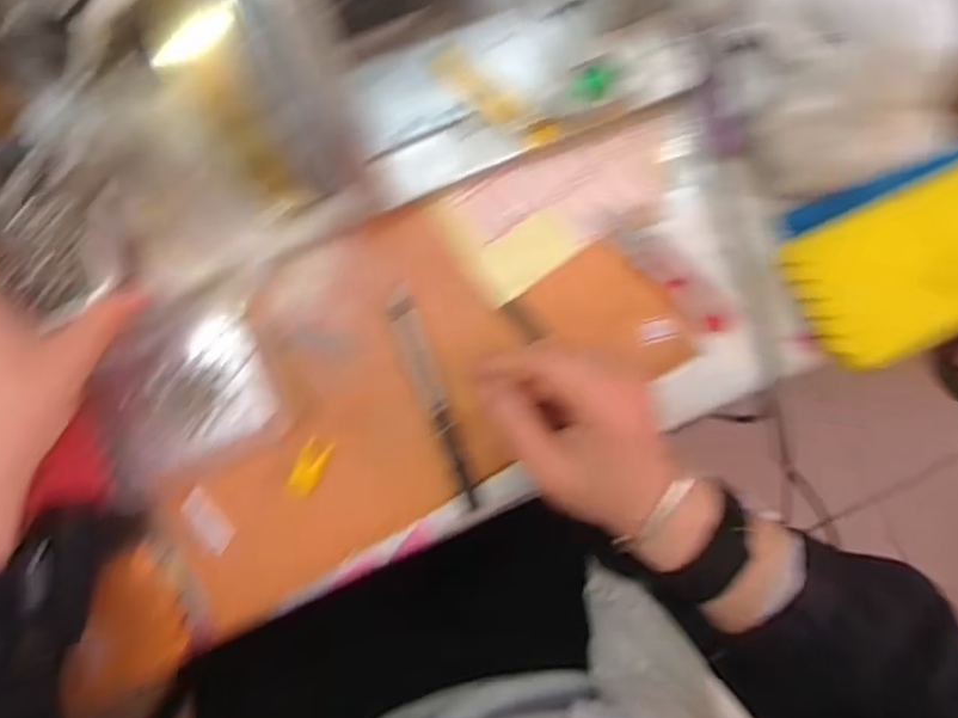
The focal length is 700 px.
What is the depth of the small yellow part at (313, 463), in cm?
40.1
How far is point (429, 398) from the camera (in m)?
0.405
